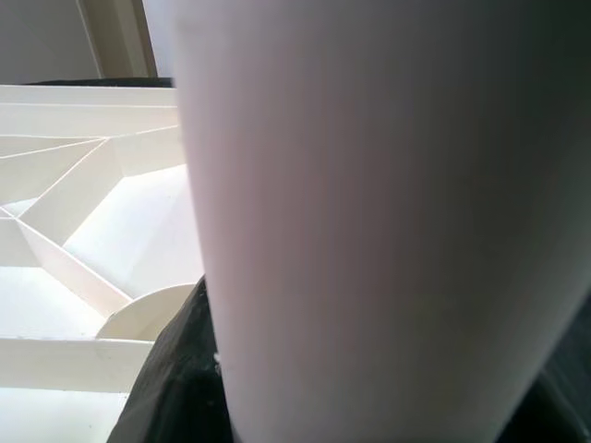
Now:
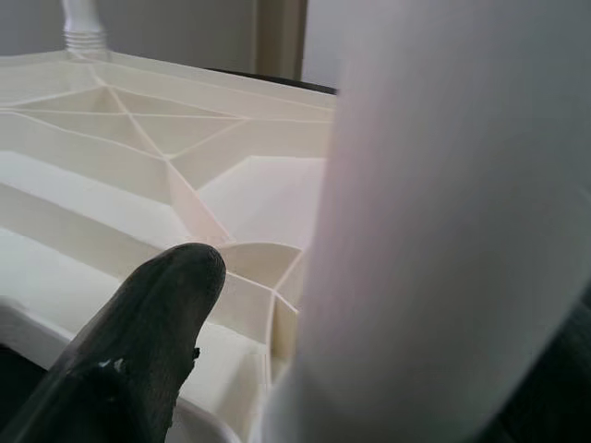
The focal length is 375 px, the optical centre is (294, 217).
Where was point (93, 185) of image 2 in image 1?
out of view
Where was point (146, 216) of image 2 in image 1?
[9, 293]
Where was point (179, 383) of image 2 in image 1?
out of view
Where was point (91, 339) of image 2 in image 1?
out of view
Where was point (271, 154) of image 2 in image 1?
[146, 172]
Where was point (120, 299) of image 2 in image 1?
on the gripper
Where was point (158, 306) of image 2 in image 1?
out of view
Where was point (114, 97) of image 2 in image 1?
out of view
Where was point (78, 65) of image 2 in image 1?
out of view
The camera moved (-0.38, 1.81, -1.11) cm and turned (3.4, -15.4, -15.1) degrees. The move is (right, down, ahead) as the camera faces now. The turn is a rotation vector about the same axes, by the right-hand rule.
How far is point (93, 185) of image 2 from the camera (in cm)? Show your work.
Same point in image 1: out of view, so can't triangulate
Estimated depth: about 24.4 cm
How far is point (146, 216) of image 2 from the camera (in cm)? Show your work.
Same point in image 1: (9, 293)
Lens distortion: small
With the camera's turn undone = (9, 293) rotated by (-3.4, 15.4, 15.1) degrees = (131, 249)
Parallax in y = 249 - 216 = 33 px
Pixels from centre = 249 - 217 = 32 px
Depth = (focal length * move down - pixels from centre * move ahead) / parallax = (375 * 1.81 - 32 * (-1.11)) / 33 = (678.75 - (-35.52)) / 33 = 714.27 / 33 = 21.6 cm
